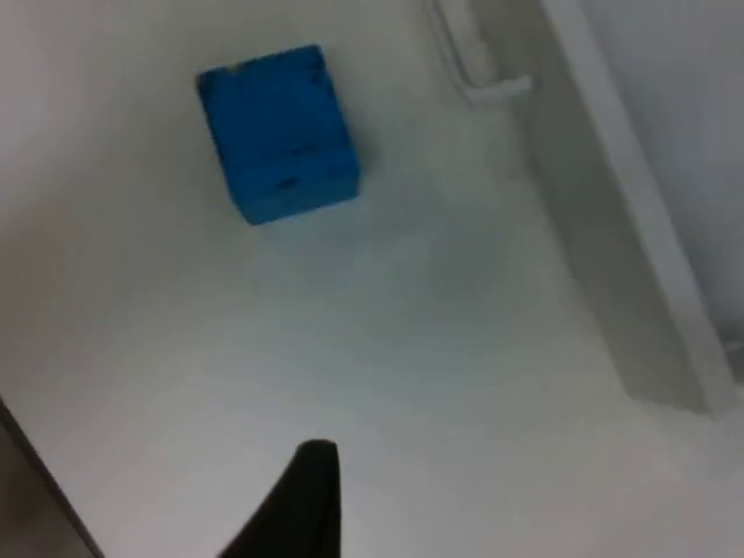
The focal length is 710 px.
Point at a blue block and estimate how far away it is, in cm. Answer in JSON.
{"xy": [277, 130], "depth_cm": 26.6}
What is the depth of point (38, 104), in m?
0.314
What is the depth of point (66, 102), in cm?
31.4
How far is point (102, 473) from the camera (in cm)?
29.5
